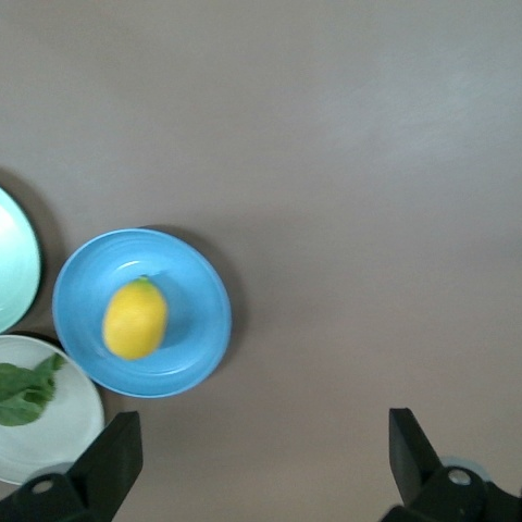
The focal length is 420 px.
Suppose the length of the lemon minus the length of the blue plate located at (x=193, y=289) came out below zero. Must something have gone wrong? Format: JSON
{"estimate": "no"}
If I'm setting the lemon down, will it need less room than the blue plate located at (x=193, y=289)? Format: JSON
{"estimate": "yes"}
